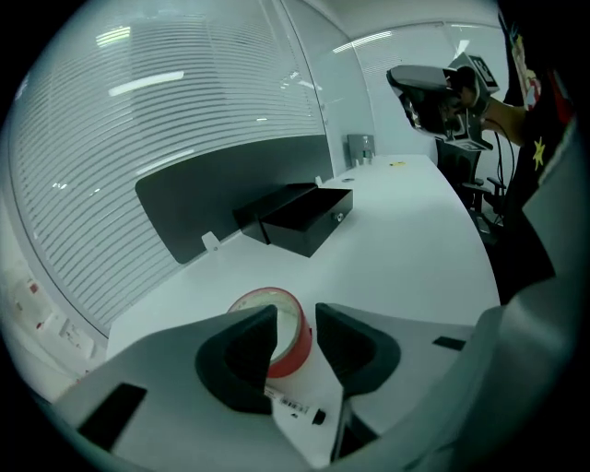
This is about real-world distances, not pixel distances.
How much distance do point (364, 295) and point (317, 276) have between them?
0.077 m

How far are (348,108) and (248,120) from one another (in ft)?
2.976

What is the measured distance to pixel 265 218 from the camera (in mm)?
308

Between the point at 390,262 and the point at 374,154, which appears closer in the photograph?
the point at 390,262

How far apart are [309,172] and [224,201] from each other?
1.295 feet

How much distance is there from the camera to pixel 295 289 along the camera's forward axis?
20.2 centimetres

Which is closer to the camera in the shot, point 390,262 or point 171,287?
point 390,262

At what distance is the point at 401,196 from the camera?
14.58 inches

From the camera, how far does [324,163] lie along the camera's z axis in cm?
65.4

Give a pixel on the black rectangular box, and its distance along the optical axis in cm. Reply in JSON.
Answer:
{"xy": [299, 219], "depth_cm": 38.7}

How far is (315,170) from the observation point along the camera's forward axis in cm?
61.9

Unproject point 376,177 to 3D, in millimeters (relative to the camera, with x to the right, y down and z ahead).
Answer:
(422, -279, 611)

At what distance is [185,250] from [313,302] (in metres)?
0.334

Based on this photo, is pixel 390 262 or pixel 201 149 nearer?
pixel 390 262

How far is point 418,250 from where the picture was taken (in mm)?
191

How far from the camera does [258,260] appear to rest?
0.932 feet

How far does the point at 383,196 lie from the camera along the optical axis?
40.1 centimetres

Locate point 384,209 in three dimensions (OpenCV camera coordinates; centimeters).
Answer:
(24.7, -6.2, 33.1)
